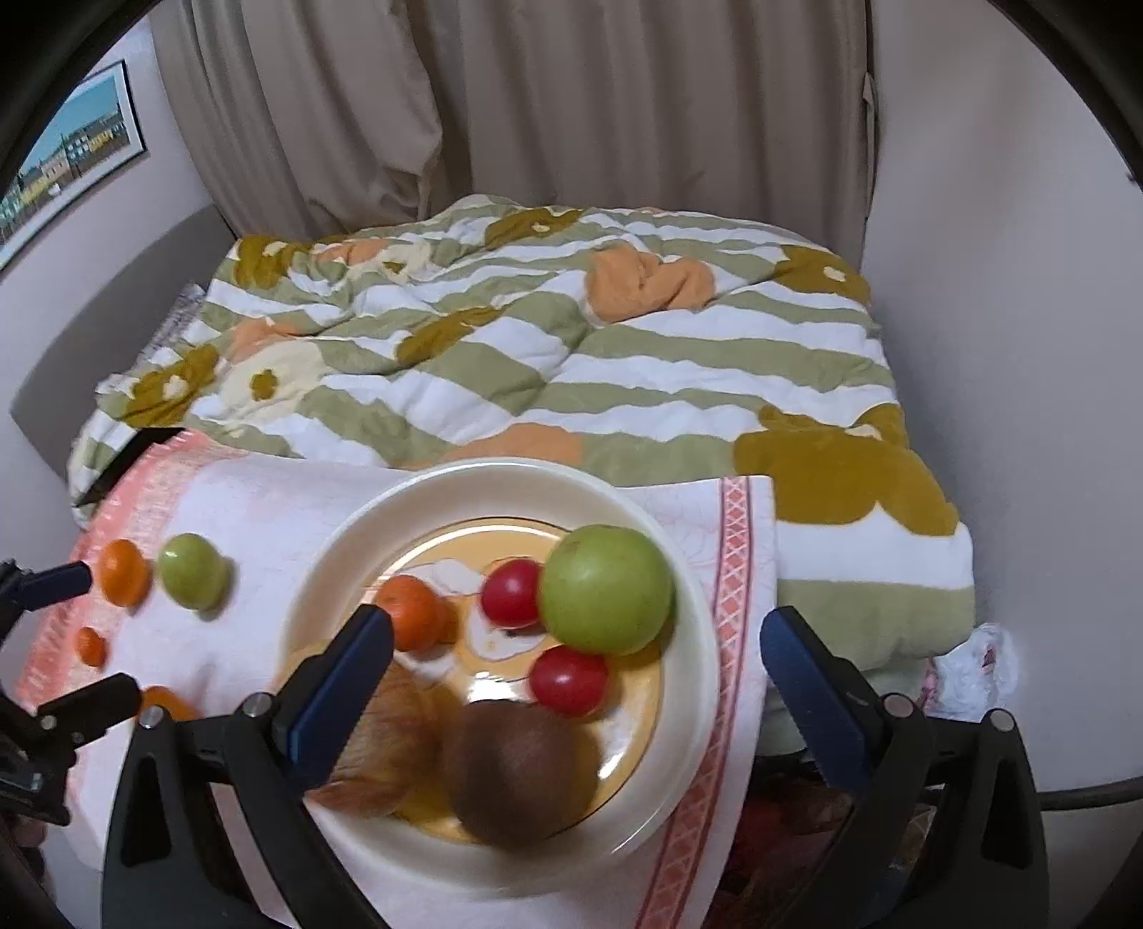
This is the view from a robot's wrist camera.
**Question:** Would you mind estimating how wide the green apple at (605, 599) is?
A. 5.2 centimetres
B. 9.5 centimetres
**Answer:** A

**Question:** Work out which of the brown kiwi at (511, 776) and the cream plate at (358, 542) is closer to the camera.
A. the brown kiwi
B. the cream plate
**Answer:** A

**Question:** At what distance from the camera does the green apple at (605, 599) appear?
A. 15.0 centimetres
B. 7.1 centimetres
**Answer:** A

